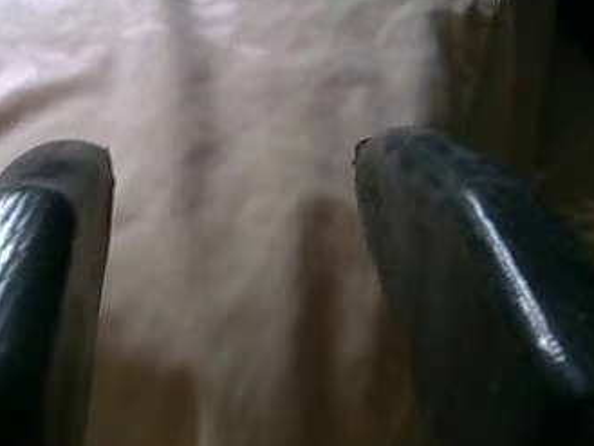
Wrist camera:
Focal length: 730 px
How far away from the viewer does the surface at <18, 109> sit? Somewhere near 263 millimeters.
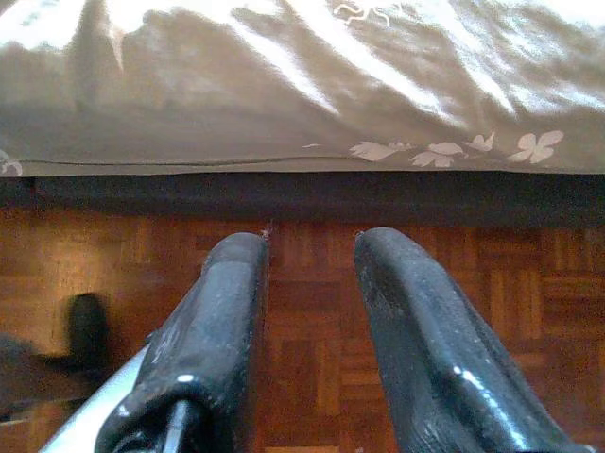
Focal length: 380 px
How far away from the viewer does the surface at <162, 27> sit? Somewhere near 251 millimeters.
